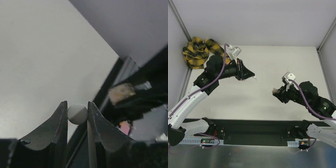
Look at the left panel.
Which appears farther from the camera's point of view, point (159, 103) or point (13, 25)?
point (13, 25)

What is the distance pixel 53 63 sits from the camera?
58.0cm

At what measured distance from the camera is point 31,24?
58.5 cm

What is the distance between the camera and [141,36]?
76.0 centimetres

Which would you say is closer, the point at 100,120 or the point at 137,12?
the point at 100,120

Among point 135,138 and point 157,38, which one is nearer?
point 135,138

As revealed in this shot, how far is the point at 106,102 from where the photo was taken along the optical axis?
2.122ft

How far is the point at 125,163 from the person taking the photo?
34 millimetres

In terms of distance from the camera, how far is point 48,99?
1.720 ft

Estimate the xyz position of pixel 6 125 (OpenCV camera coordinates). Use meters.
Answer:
(-0.180, 0.097, 0.433)

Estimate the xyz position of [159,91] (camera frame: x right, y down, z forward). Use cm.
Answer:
(10.8, 1.1, 26.9)

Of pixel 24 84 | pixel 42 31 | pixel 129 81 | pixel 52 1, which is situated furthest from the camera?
pixel 52 1

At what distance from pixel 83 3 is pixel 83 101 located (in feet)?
1.40

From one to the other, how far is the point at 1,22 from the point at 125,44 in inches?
19.91

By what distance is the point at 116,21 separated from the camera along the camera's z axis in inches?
30.08

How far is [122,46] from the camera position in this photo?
82.8cm

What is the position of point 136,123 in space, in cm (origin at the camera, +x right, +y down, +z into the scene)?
(19.5, 14.9, 70.6)

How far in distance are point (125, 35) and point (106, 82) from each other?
0.23 meters

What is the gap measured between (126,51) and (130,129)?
345 millimetres

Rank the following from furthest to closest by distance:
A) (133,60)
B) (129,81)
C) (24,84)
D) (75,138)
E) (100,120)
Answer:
(133,60), (75,138), (24,84), (129,81), (100,120)

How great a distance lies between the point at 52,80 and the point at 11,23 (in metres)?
0.20

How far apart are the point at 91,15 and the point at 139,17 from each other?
202 mm

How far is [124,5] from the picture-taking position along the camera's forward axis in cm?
70.9
